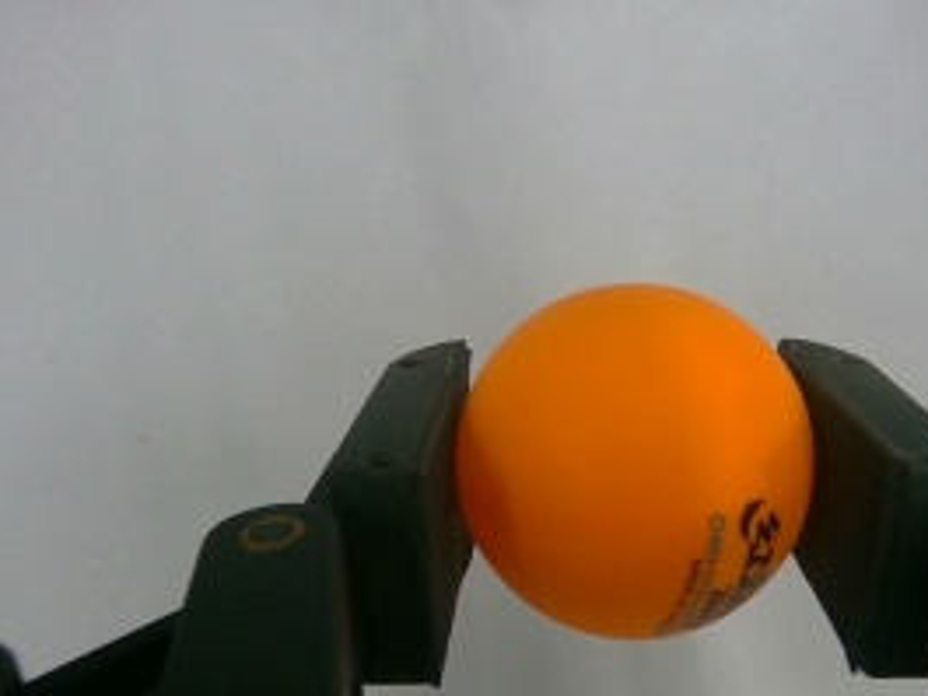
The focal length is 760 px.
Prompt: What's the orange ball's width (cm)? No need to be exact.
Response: Around 4 cm.

